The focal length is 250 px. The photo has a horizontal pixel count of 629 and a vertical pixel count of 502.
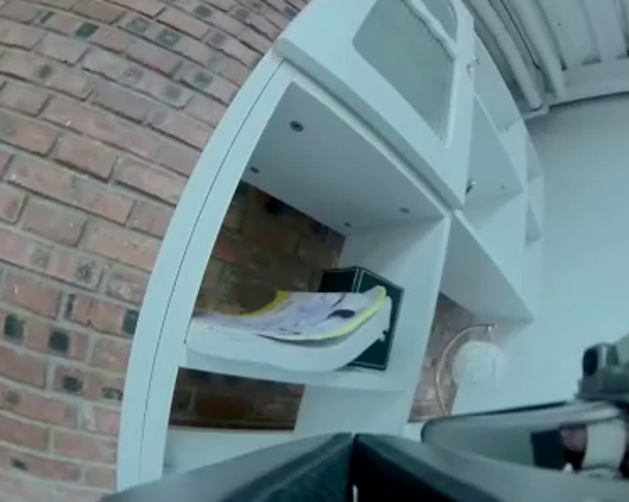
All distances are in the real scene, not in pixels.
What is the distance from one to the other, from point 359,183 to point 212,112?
35.0 cm

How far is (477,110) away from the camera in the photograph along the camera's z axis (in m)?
0.479

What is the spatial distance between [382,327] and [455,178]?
0.780 ft

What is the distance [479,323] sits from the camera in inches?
32.80

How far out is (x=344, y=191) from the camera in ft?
1.197

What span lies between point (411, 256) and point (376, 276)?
82 mm

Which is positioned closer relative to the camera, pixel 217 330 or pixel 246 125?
pixel 217 330

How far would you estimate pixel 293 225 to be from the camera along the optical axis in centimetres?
54.4

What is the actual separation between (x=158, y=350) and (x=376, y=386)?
208mm

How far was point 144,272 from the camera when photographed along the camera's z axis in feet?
1.288

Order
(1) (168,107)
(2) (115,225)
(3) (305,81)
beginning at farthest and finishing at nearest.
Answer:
1. (1) (168,107)
2. (2) (115,225)
3. (3) (305,81)

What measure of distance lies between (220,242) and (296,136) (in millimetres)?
257

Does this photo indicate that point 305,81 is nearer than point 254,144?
No

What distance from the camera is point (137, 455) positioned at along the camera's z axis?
0.388 feet

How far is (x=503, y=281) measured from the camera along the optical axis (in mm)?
483

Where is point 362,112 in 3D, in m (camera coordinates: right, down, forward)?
(0.045, -0.142, 0.250)

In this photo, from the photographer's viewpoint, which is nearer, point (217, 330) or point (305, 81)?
point (217, 330)

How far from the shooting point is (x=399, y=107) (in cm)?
26.9

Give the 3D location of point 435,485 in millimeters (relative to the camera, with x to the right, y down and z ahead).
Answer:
(31, 60, 44)

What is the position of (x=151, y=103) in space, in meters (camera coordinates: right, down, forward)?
(-0.298, -0.278, 0.423)

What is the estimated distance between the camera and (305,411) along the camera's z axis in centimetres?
39.8

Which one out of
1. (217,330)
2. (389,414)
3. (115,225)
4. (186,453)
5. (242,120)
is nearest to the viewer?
(217,330)

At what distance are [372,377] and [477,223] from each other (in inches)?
26.61
